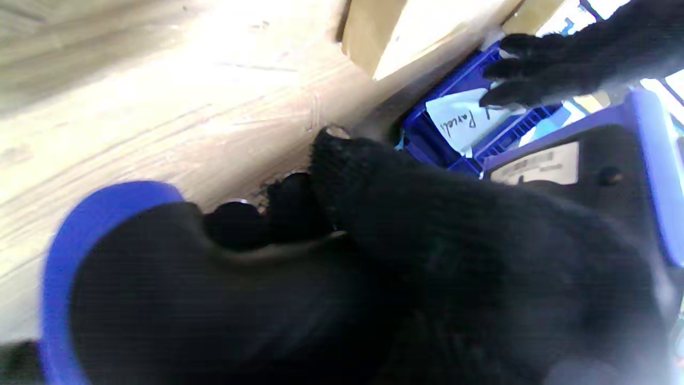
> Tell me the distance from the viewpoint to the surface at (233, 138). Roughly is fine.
Approximately 7 inches
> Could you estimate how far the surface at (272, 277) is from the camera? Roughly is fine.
Approximately 3 inches
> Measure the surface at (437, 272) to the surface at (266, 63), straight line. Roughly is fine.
Approximately 5 inches
